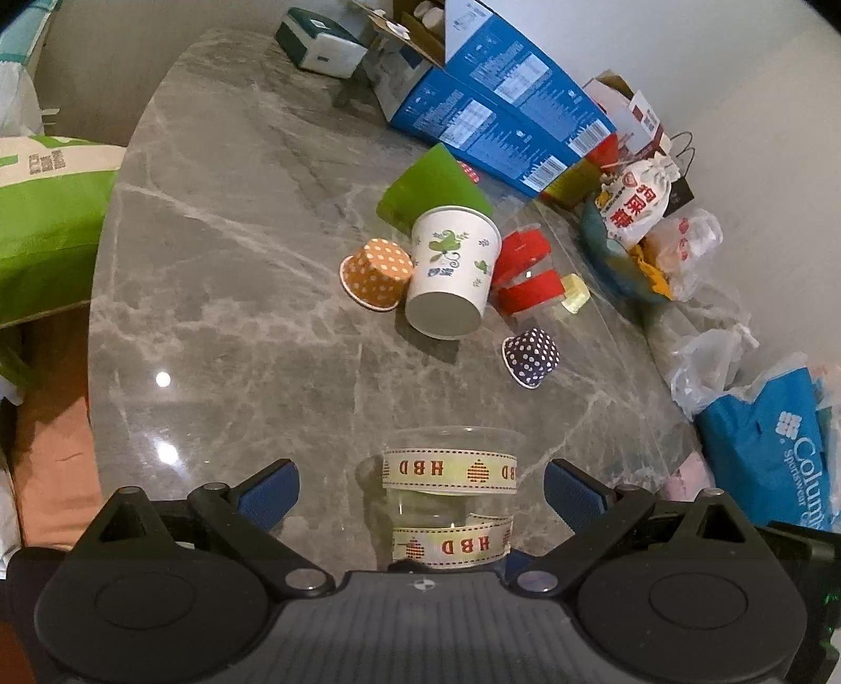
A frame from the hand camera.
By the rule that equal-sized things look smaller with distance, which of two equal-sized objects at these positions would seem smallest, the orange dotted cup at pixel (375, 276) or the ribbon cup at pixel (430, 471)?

the orange dotted cup

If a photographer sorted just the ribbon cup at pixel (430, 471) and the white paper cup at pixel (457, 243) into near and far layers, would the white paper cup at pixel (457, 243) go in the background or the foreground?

the background

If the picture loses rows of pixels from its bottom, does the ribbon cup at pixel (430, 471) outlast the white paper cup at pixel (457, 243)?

no

